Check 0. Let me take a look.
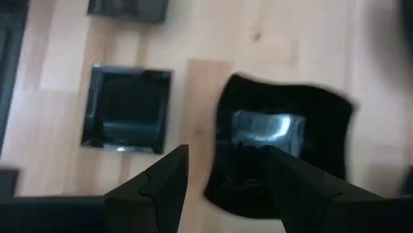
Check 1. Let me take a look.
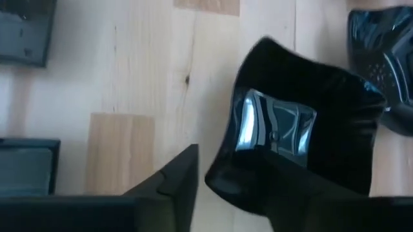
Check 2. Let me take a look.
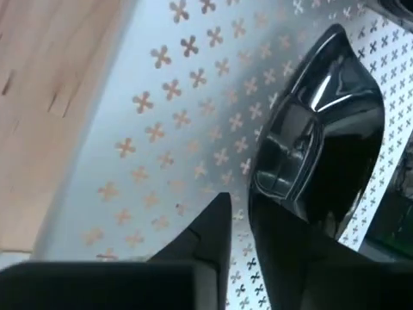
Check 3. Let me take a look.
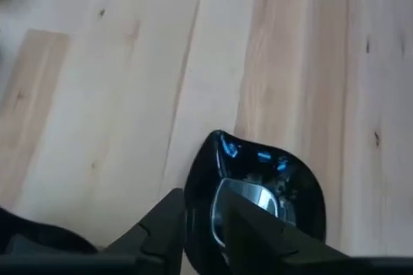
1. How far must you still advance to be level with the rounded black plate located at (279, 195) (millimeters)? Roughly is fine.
About 50 mm.
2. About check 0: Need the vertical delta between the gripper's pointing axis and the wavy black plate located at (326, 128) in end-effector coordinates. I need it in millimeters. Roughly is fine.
Up by 1 mm.
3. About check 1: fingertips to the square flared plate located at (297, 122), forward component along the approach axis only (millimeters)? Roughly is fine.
About 12 mm.
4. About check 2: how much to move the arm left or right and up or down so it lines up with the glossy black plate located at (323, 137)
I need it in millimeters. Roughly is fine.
Right by 39 mm, then up by 19 mm.
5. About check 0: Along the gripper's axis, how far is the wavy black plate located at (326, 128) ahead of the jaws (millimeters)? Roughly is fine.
About 29 mm.
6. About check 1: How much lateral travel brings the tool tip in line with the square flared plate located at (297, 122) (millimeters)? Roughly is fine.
Right by 40 mm.
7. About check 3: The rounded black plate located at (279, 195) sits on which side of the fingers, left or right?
Right.
